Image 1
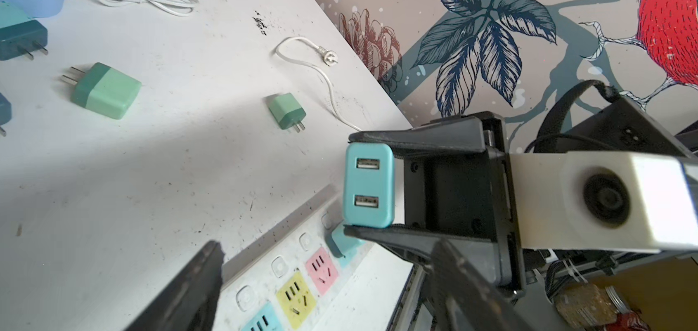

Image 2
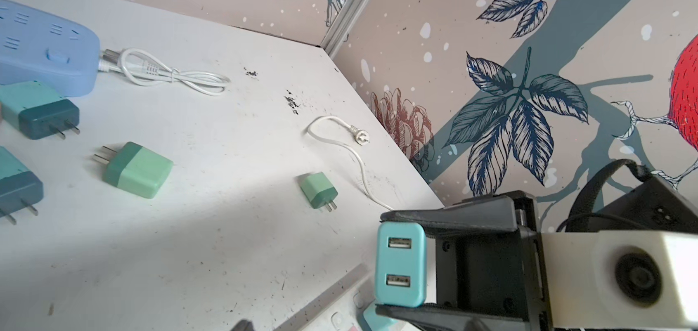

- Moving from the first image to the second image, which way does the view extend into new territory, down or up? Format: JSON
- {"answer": "up"}
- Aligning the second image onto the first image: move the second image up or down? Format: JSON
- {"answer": "up"}
